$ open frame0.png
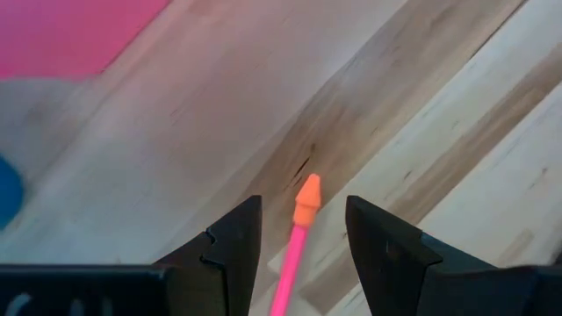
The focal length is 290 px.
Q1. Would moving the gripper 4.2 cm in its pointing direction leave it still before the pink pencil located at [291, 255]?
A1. no

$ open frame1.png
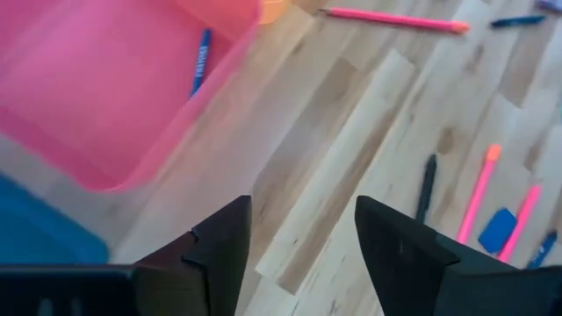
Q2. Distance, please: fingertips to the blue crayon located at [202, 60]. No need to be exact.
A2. 21 cm

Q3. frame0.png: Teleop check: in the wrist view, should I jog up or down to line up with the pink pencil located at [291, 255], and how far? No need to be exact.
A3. 4 cm down

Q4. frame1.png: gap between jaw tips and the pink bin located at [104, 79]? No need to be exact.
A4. 24 cm

